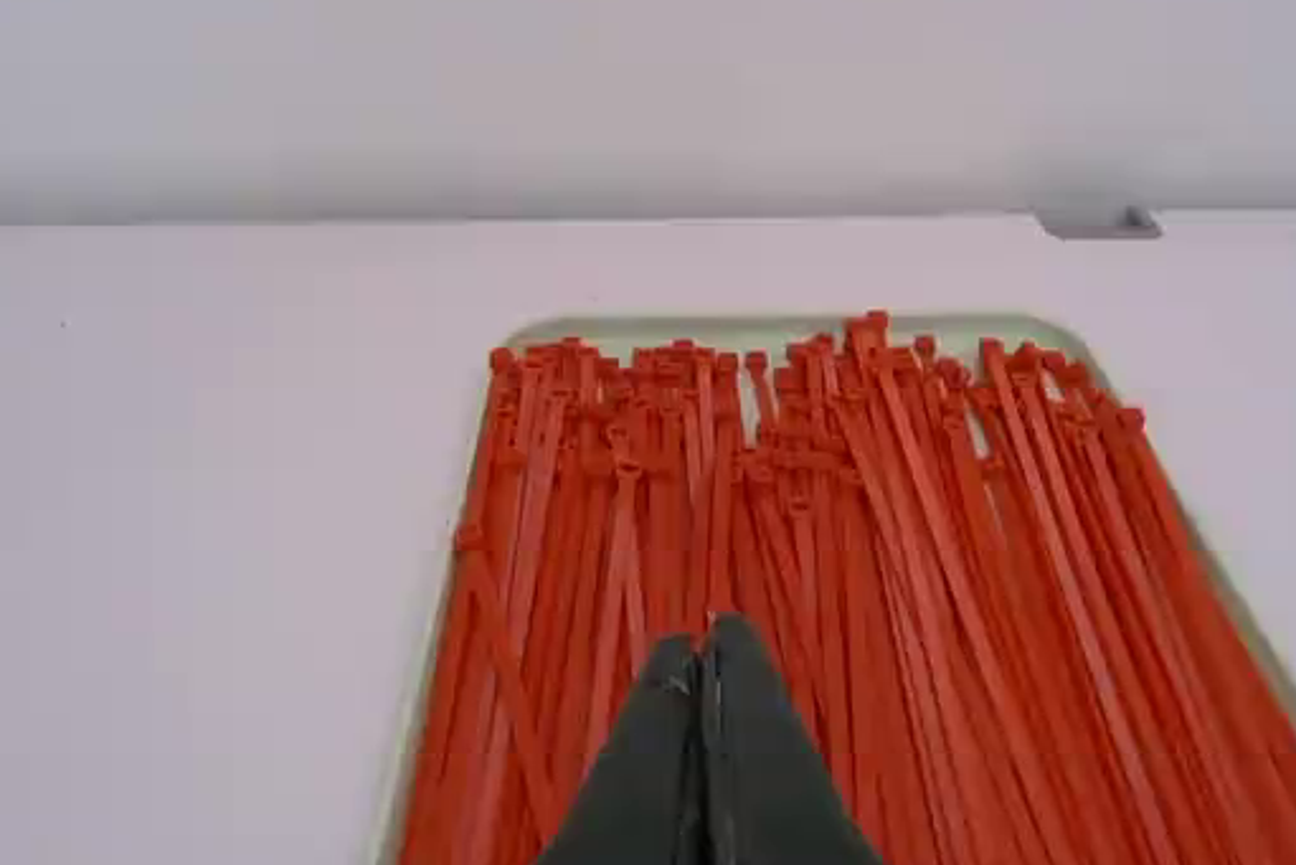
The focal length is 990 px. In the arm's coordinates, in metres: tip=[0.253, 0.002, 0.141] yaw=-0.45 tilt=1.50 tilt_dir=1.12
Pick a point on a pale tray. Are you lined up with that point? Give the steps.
Pale tray: at (757, 328)
Going straight down, the gripper lands: below the picture
Gap right in the picture ≈ 0.024 m
Gap up in the picture ≈ 0.332 m
Picture right, in the arm's axes = (cos(yaw), sin(yaw)) = (cos(-0.45), sin(-0.45)) = (0.900, -0.435)
Picture up, in the arm's axes = (-sin(yaw), cos(yaw)) = (0.435, 0.900)
Move = gap right * picture right + gap up * picture up = 0.024 * (0.900, -0.435) + 0.332 * (0.435, 0.900) = (0.166, 0.288) m
Goal = tip + move = (0.253, 0.002) + (0.166, 0.288) = (0.419, 0.290) m
Distance to move = sqrt(0.166^2 + 0.288^2) = 0.332 m
Lined up (within 0.02 m)? 0.332 >= 0.02, so no
